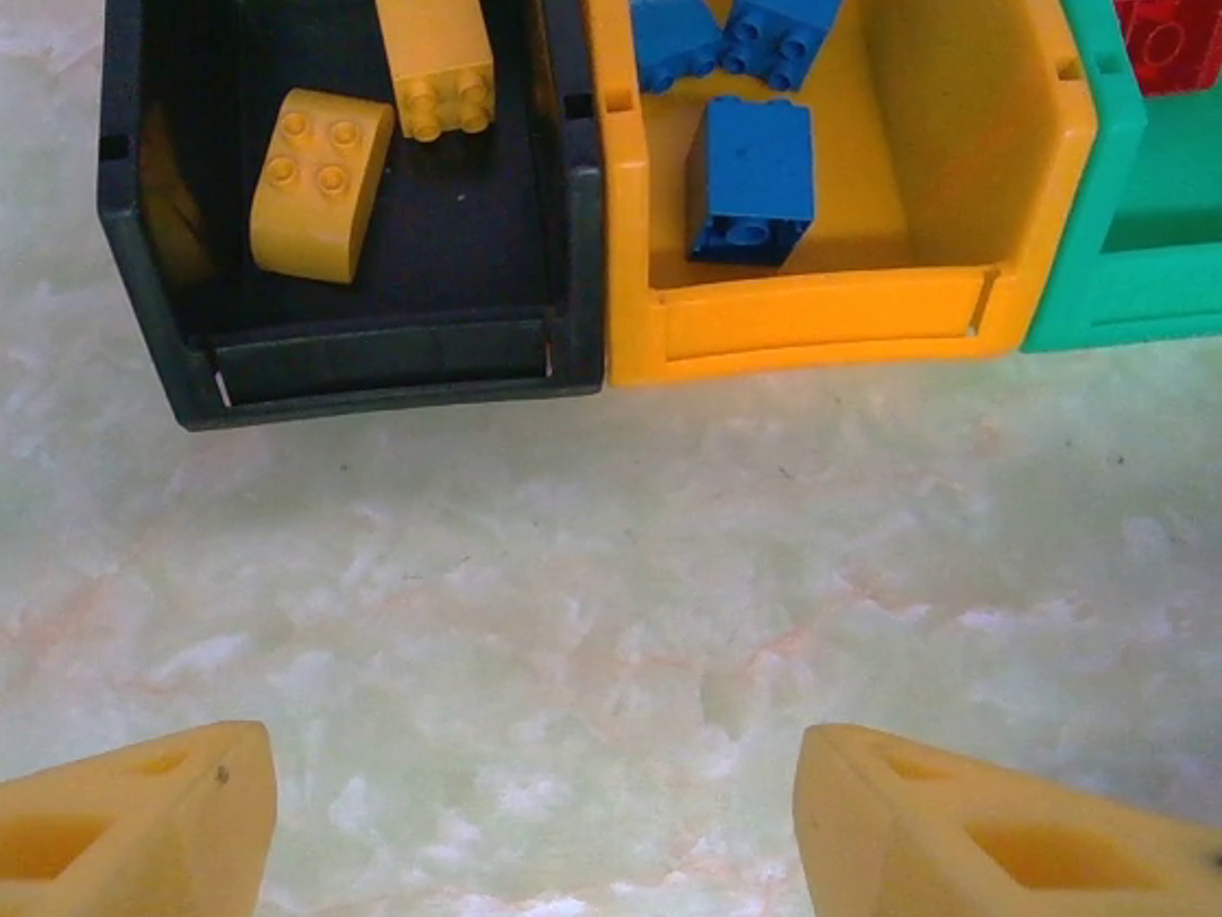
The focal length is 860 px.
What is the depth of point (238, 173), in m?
0.284
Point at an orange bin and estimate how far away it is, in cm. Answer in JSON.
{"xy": [948, 94], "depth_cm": 25.2}
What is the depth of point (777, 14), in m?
0.267
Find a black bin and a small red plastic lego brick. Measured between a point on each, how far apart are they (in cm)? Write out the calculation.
Black bin: pixel (520, 182), depth ≈ 28.6 cm
Small red plastic lego brick: pixel (1170, 29), depth ≈ 27.5 cm
Difference across the image ≈ 21.5 cm
Depth difference = 28.6 - 27.5 = 1.1 cm
Straight-line distance = √(difference across the image² + depth difference²) = √(21.5² + 1.1²) = 21.5 cm
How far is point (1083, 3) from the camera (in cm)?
21.5
